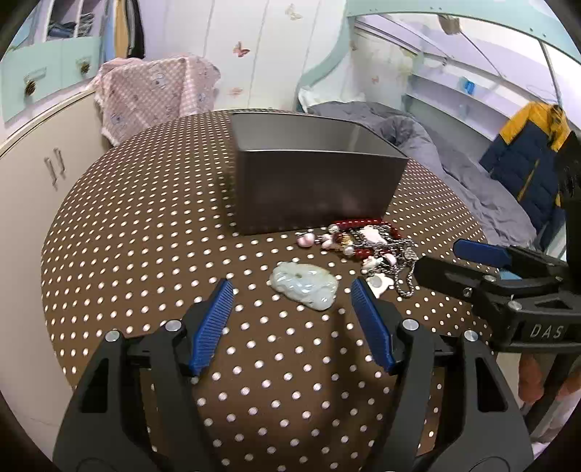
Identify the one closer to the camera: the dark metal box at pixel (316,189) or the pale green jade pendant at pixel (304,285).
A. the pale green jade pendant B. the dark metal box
A.
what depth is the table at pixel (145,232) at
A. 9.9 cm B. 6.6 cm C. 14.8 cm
C.
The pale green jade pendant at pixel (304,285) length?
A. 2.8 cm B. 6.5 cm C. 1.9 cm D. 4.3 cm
D.
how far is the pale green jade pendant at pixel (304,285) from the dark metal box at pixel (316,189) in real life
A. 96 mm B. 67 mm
B.
